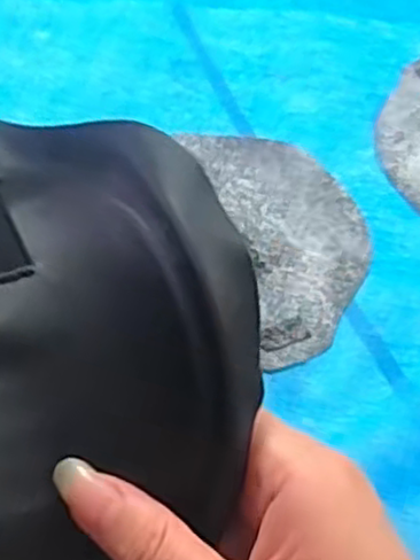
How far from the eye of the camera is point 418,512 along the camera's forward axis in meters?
0.333

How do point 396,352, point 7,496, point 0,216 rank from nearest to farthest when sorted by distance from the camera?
1. point 7,496
2. point 0,216
3. point 396,352

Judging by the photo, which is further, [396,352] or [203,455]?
[396,352]

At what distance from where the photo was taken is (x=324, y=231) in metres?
0.419

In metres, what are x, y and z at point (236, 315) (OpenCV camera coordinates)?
(0.006, 0.010, 0.200)

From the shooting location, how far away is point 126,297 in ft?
0.685

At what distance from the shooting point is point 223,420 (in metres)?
0.197

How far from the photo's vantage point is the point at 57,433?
206 millimetres

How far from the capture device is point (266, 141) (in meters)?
0.456

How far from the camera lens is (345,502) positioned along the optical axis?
0.193 metres

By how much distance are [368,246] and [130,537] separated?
25.7cm

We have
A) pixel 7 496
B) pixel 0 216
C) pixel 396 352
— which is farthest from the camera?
pixel 396 352

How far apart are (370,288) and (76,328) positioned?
0.741 ft

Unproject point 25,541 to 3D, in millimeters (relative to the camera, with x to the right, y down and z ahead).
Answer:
(-48, 68, 195)

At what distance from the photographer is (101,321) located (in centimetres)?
20.8

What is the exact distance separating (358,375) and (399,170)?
130 mm

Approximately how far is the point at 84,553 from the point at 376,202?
282 millimetres

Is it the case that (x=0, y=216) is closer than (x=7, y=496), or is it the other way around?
(x=7, y=496)

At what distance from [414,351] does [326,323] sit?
4.3 centimetres

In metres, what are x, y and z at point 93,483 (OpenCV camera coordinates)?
(-0.031, 0.054, 0.200)

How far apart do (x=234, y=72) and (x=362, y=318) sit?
17.5 centimetres

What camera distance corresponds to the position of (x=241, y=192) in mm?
432
